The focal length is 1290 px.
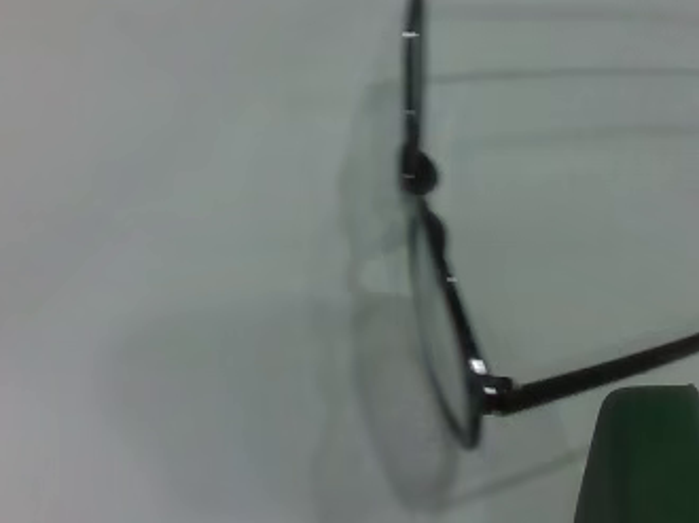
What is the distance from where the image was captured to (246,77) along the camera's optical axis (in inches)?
15.76

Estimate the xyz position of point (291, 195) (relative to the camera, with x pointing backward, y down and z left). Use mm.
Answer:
(-372, -19, 17)

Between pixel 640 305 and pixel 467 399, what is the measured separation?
0.178 feet

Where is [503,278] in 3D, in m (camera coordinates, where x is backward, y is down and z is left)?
(-0.349, 0.005, -0.042)

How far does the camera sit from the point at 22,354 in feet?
1.14

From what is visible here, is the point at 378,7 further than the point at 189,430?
Yes

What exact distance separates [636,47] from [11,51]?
0.19 meters

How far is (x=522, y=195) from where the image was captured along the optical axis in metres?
0.36

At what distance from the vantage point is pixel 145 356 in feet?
1.13

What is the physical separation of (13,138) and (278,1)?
94 mm

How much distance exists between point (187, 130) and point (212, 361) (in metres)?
0.08

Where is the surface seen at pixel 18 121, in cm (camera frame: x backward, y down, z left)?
(-39.6, -4.2, 10.0)

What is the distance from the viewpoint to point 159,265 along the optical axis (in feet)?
1.19

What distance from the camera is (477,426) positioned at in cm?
32.3

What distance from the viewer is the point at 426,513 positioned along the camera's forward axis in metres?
0.31

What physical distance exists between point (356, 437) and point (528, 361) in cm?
4.9

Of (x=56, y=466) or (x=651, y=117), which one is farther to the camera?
(x=651, y=117)

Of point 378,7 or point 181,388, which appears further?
point 378,7

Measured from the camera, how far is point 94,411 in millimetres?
335

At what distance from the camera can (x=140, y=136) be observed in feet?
1.28
